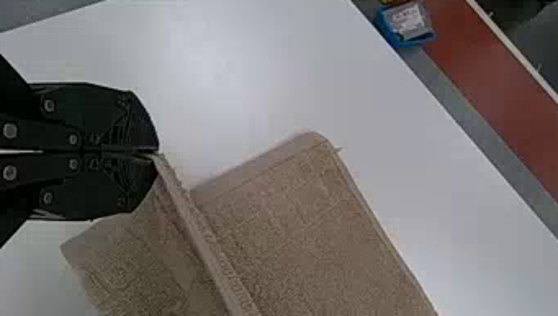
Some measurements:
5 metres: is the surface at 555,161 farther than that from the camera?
no

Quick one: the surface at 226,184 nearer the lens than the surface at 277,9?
yes

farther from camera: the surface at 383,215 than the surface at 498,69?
no

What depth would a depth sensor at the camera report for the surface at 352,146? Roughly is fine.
approx. 0.35 metres

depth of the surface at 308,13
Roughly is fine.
approx. 0.39 metres

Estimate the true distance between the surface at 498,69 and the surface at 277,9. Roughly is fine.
approx. 2.39 metres

